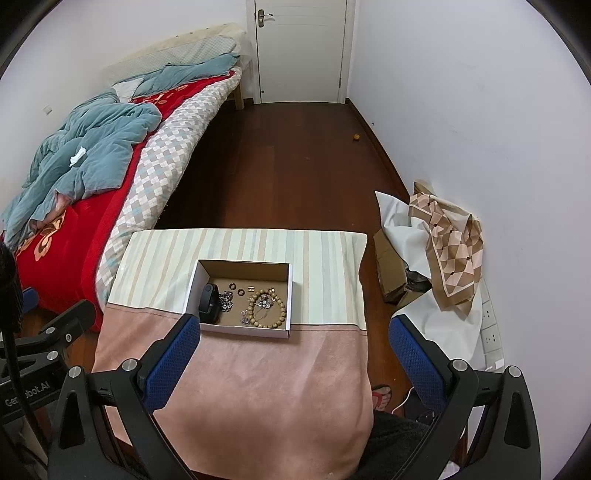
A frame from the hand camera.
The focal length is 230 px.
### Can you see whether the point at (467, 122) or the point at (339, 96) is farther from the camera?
the point at (339, 96)

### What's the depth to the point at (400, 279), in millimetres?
743 mm

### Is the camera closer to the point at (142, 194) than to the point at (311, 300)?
nope

